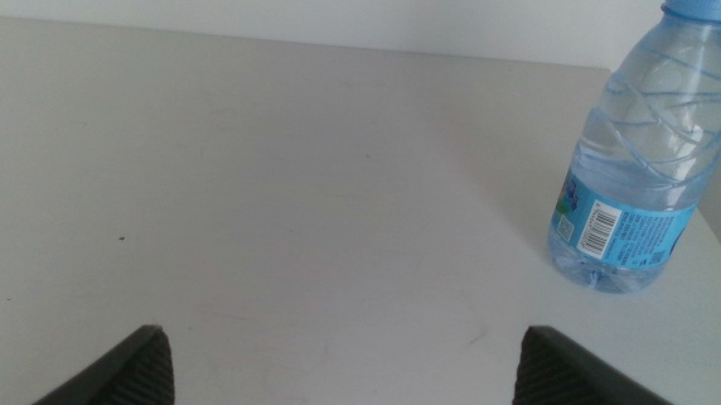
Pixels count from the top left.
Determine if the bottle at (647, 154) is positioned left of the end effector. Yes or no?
no
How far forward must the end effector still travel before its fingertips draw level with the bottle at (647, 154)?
Along where the gripper points, the separation between its tips and the bottle at (647, 154) is 17.1 centimetres.
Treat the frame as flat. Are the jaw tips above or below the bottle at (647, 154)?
The jaw tips appear below the bottle at (647, 154) in the frame.
